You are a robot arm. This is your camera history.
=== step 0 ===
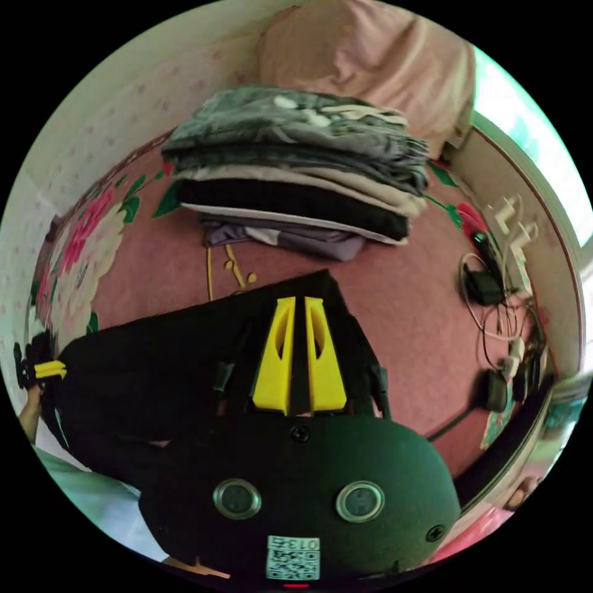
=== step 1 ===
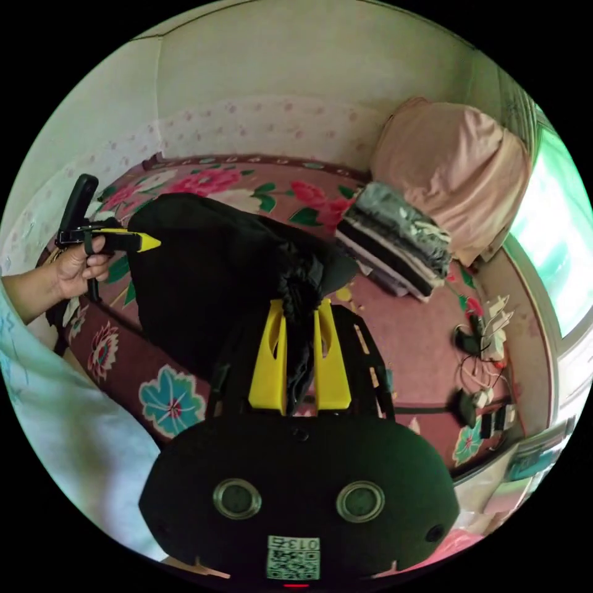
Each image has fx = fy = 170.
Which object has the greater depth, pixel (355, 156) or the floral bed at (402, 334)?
pixel (355, 156)

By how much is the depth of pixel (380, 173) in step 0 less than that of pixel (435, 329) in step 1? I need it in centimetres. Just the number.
23.7

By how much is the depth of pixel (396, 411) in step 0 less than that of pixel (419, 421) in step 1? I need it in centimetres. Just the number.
6.8

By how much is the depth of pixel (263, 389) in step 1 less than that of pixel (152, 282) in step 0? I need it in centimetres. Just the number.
21.8

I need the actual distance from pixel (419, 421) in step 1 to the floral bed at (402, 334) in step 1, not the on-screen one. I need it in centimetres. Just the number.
22.4

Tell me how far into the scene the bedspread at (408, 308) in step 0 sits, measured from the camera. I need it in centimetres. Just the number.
25.4

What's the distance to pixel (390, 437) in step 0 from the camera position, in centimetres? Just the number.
4.1

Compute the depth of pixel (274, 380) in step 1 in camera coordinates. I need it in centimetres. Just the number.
6.8

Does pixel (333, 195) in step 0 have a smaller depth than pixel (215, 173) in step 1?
Yes

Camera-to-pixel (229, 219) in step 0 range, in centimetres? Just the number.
25.6

